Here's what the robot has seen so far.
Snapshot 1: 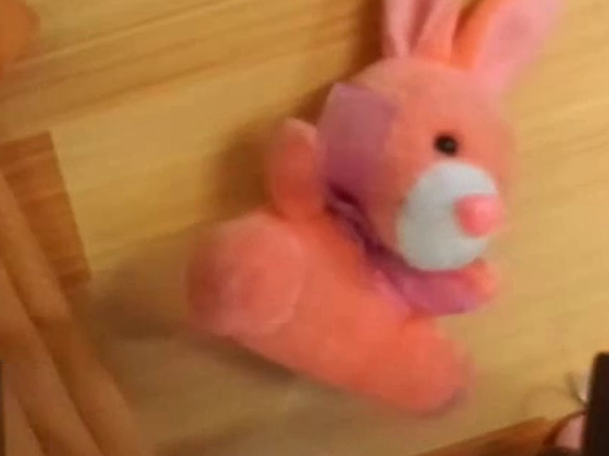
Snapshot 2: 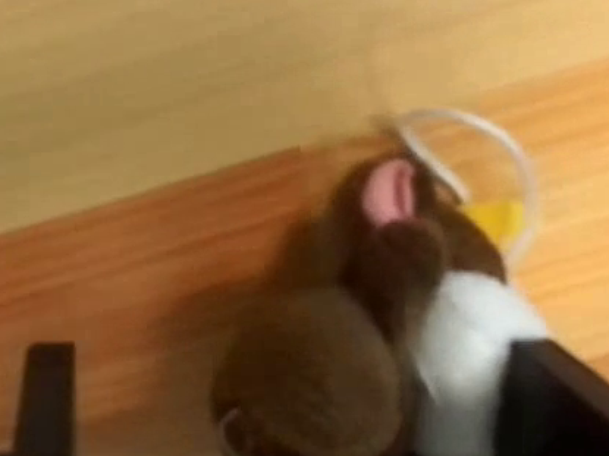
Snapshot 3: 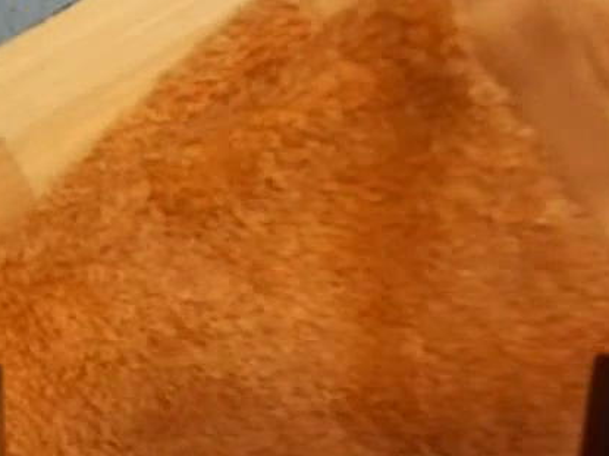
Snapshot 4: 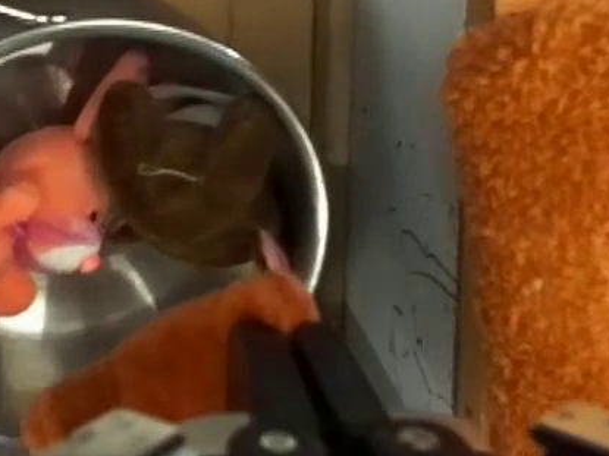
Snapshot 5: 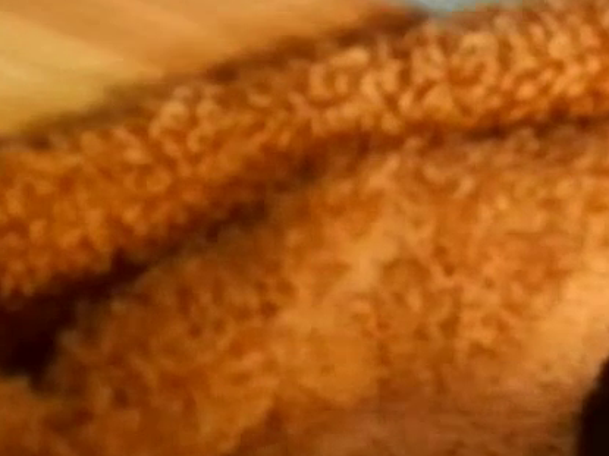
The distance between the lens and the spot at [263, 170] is 121 millimetres.
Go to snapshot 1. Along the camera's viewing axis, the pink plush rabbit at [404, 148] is 195 millimetres out.
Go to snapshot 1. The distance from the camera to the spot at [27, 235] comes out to 190 millimetres.
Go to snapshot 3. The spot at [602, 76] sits 206 millimetres from the camera.
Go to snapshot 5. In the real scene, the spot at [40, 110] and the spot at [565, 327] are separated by 68 millimetres, point to point.
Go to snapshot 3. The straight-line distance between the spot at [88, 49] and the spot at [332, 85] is 55 millimetres.
